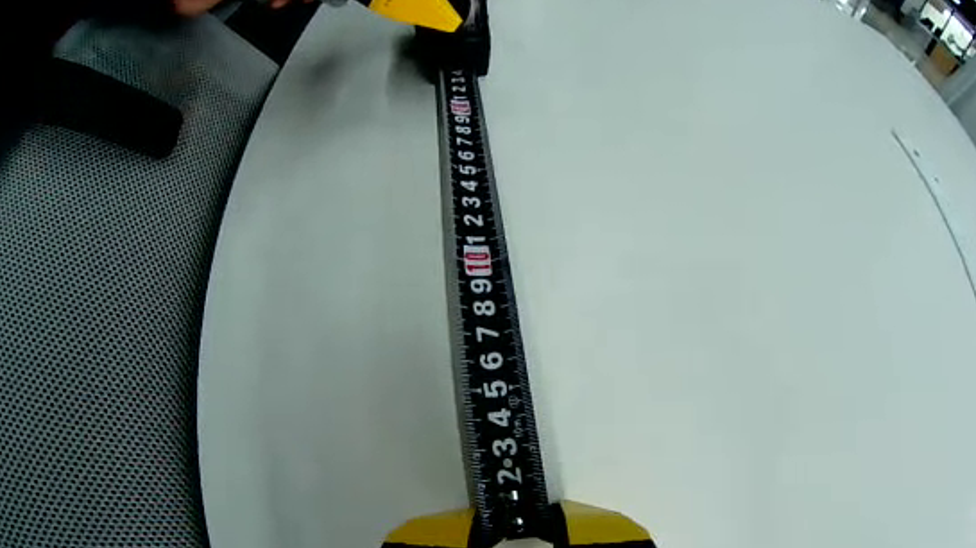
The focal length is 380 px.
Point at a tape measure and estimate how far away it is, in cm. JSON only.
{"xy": [495, 398], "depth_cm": 12.2}
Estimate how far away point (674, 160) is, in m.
0.17
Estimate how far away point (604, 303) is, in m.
0.15
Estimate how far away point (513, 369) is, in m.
0.13
